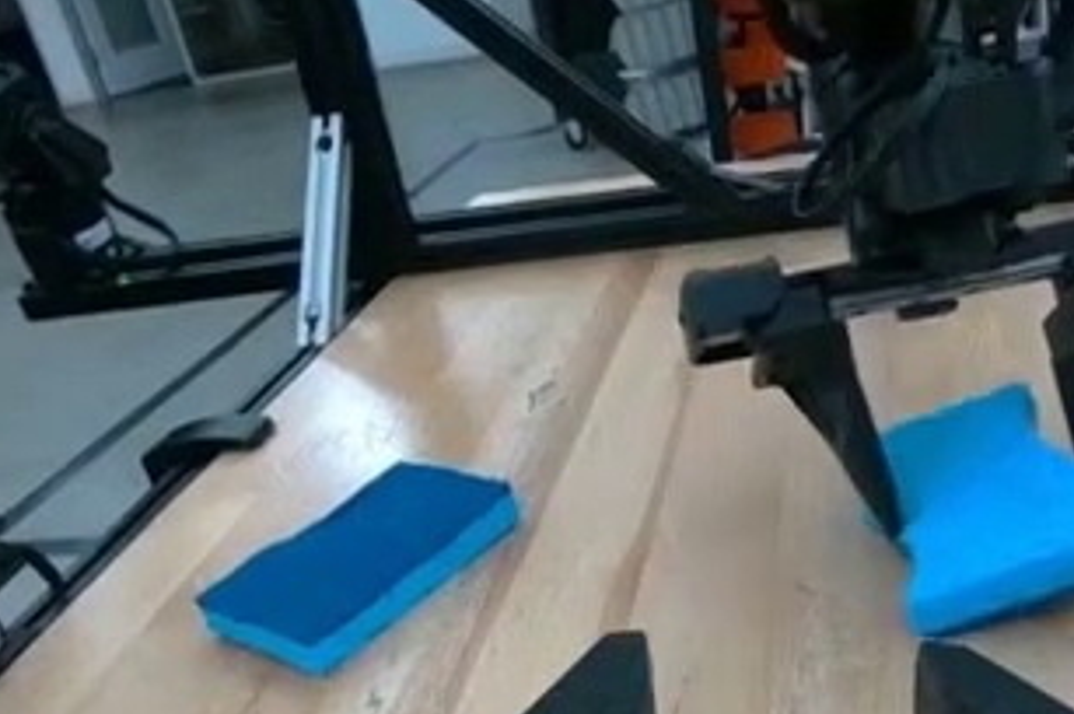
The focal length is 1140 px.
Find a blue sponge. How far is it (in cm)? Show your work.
Location: (337, 582)
Opposite edges: (250, 645), (476, 480)
Apparent size = sqrt((476 - 250)^2 + (645 - 480)^2) = 280 px
Real size ≈ 10.8 cm
Distance = focal length * real size / apparent size = 1140 * 10.8 / 280 = 44.0 cm
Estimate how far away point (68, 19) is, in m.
4.795
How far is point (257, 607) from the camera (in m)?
0.399
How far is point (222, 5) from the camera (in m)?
4.902
